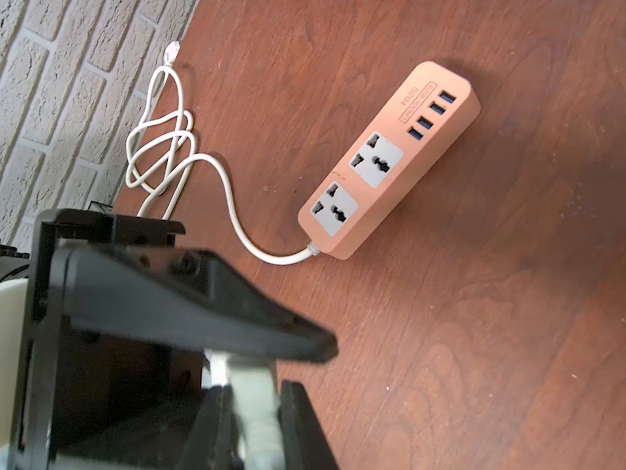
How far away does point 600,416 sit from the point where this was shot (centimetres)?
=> Its depth is about 23.0 cm.
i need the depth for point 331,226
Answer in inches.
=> I'd estimate 11.9 in.
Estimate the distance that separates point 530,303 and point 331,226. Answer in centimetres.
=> They're about 13.8 cm apart.
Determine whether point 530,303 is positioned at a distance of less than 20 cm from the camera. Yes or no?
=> no
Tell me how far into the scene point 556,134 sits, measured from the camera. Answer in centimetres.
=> Point 556,134 sits about 26.2 cm away.
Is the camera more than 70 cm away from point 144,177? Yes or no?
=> no
